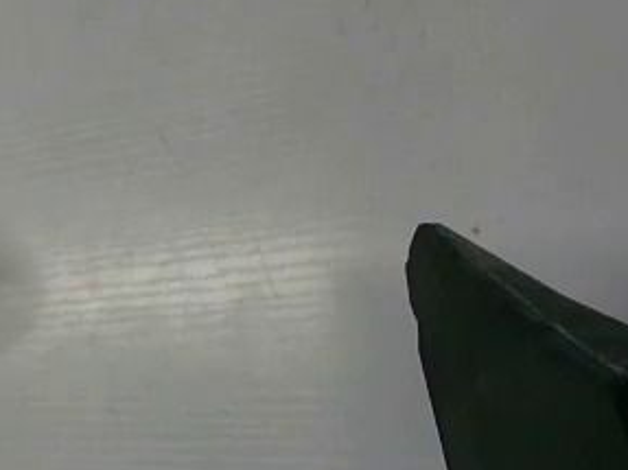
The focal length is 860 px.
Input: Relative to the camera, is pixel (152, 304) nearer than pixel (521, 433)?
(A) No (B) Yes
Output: (A) No
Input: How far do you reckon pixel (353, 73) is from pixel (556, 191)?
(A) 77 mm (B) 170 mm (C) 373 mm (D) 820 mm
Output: (A) 77 mm
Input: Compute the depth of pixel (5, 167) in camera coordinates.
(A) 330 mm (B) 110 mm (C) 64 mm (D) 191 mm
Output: (A) 330 mm
